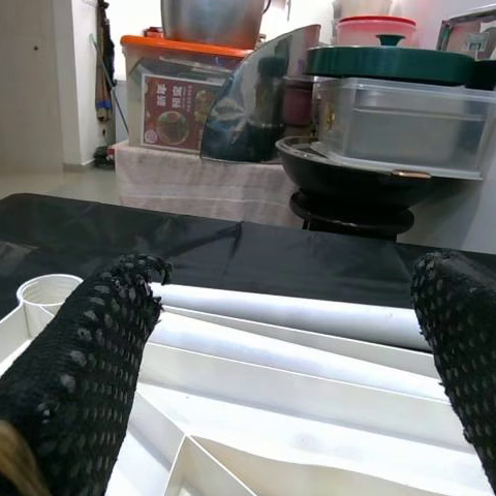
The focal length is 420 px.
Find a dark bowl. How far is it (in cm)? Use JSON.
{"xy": [316, 175], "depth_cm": 81.1}
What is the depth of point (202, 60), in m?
1.044
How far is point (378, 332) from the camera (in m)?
0.361
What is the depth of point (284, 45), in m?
1.055
